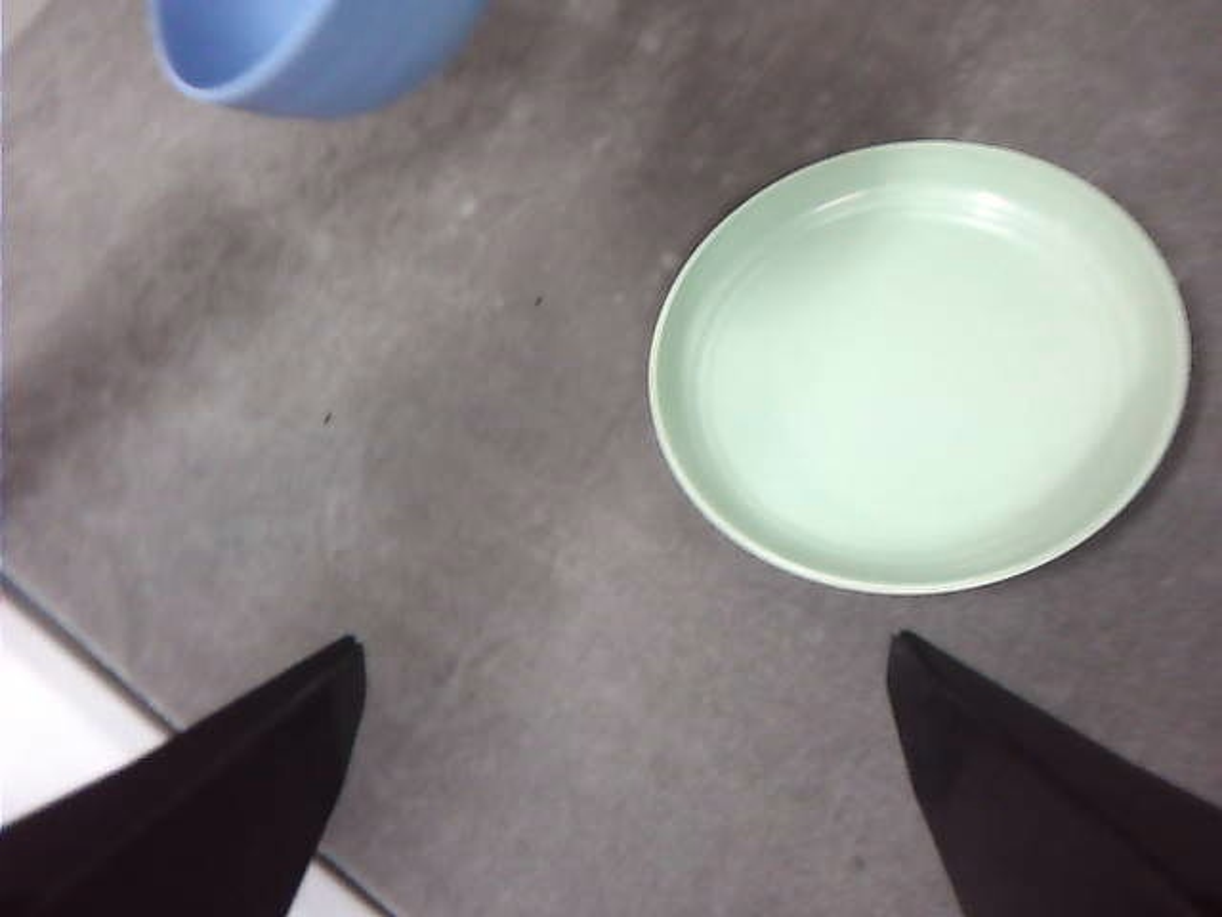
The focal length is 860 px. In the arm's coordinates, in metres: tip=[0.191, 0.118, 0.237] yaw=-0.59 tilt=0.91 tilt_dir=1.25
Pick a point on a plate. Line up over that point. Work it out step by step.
Plate: pixel (917, 365)
Going straight down, the gripper lands at: (817, 823)
Gap right in the picture ≈ 0.059 m
Gap up in the picture ≈ 0.172 m
Picture right, in the arm's axes = (cos(yaw), sin(yaw)) = (cos(-0.59), sin(-0.59)) = (0.831, -0.556)
Picture up, in the arm's axes = (-sin(yaw), cos(yaw)) = (0.556, 0.831)
Move = gap right * picture right + gap up * picture up = 0.059 * (0.831, -0.556) + 0.172 * (0.556, 0.831) = (0.145, 0.110) m
Goal = tip + move = (0.191, 0.118) + (0.145, 0.110) = (0.336, 0.228) m
Distance to move = sqrt(0.145^2 + 0.110^2) = 0.182 m
Already lined up (within 0.02 m)? 0.182 >= 0.02, so no
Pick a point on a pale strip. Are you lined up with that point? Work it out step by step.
Pale strip: pixel (48, 717)
Going straight down, the gripper lands at: (817, 823)
Gap right in the picture ≈ -0.353 m
Gap up in the picture ≈ 0.050 m
Picture right, in the arm's axes = (cos(yaw), sin(yaw)) = (cos(-0.59), sin(-0.59)) = (0.831, -0.556)
Picture up, in the arm's axes = (-sin(yaw), cos(yaw)) = (0.556, 0.831)
Move = gap right * picture right + gap up * picture up = -0.353 * (0.831, -0.556) + 0.050 * (0.556, 0.831) = (-0.266, 0.238) m
Goal = tip + move = (0.191, 0.118) + (-0.266, 0.238) = (-0.075, 0.356) m
Distance to move = sqrt((-0.266)^2 + 0.238^2) = 0.357 m
Lined up (within 0.02 m)? 0.357 >= 0.02, so no
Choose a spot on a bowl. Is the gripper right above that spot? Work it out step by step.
Bowl: pixel (316, 46)
Going straight down, the gripper lands at: (817, 823)
Gap right in the picture ≈ -0.104 m
Gap up in the picture ≈ 0.193 m
Picture right, in the arm's axes = (cos(yaw), sin(yaw)) = (cos(-0.59), sin(-0.59)) = (0.831, -0.556)
Picture up, in the arm's axes = (-sin(yaw), cos(yaw)) = (0.556, 0.831)
Move = gap right * picture right + gap up * picture up = -0.104 * (0.831, -0.556) + 0.193 * (0.556, 0.831) = (0.021, 0.218) m
Goal = tip + move = (0.191, 0.118) + (0.021, 0.218) = (0.212, 0.336) m
Distance to move = sqrt(0.021^2 + 0.218^2) = 0.219 m
Lined up (within 0.02 m)? 0.219 >= 0.02, so no
